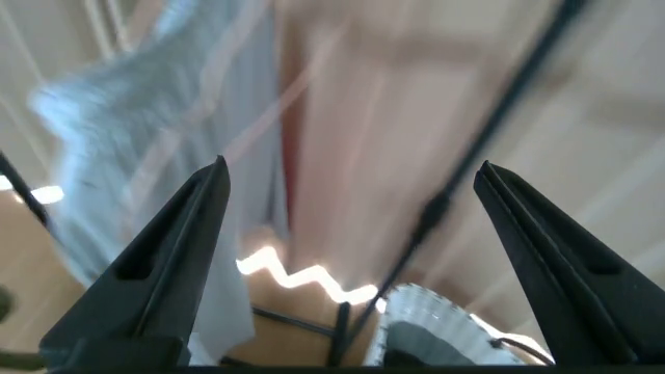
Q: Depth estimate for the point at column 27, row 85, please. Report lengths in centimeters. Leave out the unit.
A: 75.8
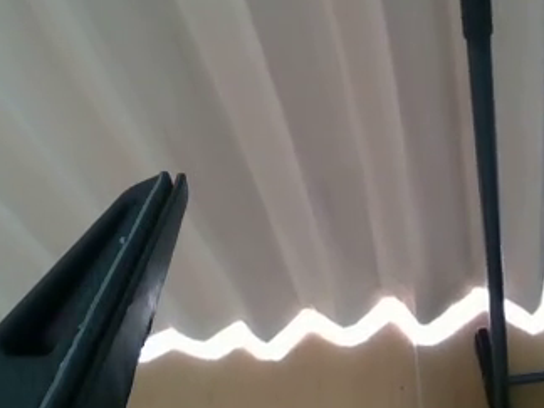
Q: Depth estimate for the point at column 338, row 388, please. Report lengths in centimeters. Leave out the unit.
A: 115.0
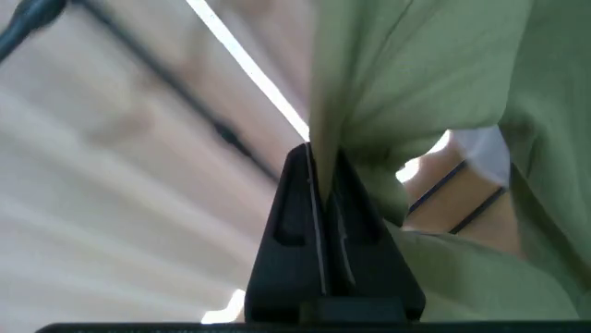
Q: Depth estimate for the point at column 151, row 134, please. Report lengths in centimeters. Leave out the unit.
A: 76.6
